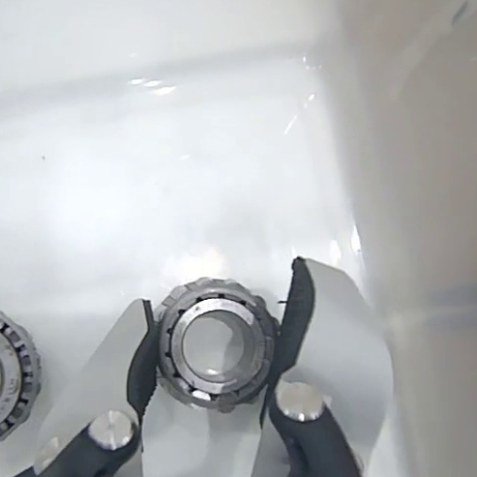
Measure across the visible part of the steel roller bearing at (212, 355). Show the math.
Actual size ≈ 3.3 cm
Edges: (205, 407), (223, 281)
Size in pixels = √((223 − 205)² + (407 − 281)²) = 127 px
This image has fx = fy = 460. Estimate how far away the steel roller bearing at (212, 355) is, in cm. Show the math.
Distance = focal length × actual size / size in pixels = 460 × 3.3 / 127 = 12.0 cm
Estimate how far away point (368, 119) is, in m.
0.13
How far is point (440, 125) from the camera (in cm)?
10.1
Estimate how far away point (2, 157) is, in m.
0.14
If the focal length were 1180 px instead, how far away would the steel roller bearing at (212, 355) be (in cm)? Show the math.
Distance = focal length × actual size / size in pixels = 1180 × 3.3 / 127 = 30.7 cm
